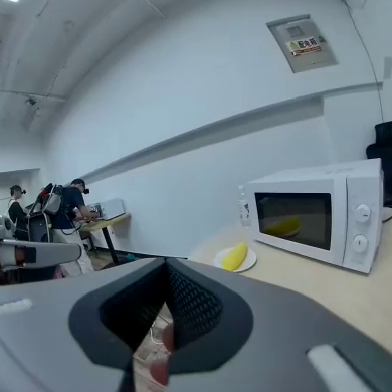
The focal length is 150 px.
<question>Is the corn cob at (237, 256) or is point (97, 237) the farther one from the camera?</question>
<answer>point (97, 237)</answer>
<question>In three-dimensional space, how far apart are the corn cob at (237, 256) and point (163, 248)? Answer in m.</question>
<answer>1.64 meters</answer>
<question>Which is at a greater distance from the camera, point (116, 231) or point (163, 248)?</question>
<answer>point (116, 231)</answer>
